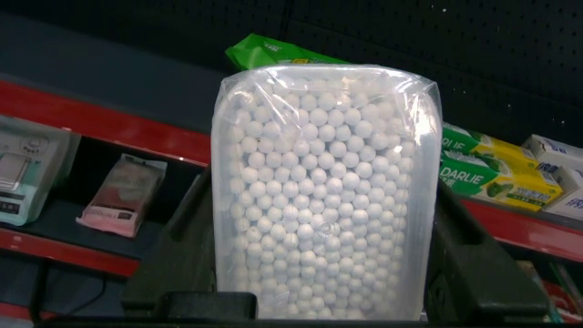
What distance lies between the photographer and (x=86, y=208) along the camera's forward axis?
0.66m

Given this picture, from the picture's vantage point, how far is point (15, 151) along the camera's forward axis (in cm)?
63.5

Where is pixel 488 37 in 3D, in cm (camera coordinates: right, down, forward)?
(34.6, -21.9, 52.8)

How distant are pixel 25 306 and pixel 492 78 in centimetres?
126.5

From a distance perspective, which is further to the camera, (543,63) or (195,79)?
(543,63)

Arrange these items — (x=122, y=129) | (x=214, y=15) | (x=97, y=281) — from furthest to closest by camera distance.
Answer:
(x=97, y=281) → (x=214, y=15) → (x=122, y=129)

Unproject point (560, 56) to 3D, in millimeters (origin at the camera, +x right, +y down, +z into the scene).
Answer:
(480, -189, 540)

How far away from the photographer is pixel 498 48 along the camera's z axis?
53.8 centimetres

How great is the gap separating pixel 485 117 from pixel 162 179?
0.75 metres

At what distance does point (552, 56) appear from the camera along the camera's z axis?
541 mm

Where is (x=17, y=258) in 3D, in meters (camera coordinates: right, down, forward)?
(-0.799, 0.279, 0.882)

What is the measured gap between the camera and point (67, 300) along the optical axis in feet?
2.86

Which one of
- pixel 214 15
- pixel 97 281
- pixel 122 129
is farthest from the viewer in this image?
pixel 97 281

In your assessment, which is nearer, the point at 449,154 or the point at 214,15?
the point at 449,154

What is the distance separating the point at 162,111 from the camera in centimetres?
36.1

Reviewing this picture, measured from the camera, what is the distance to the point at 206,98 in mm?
400

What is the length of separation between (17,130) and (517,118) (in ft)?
3.47

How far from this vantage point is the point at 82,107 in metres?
0.34

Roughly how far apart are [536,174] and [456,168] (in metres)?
0.13

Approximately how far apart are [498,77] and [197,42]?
57.1 cm

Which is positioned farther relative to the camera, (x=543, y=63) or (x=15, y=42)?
(x=543, y=63)

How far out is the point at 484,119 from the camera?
61.9 centimetres

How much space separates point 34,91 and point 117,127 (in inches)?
3.80
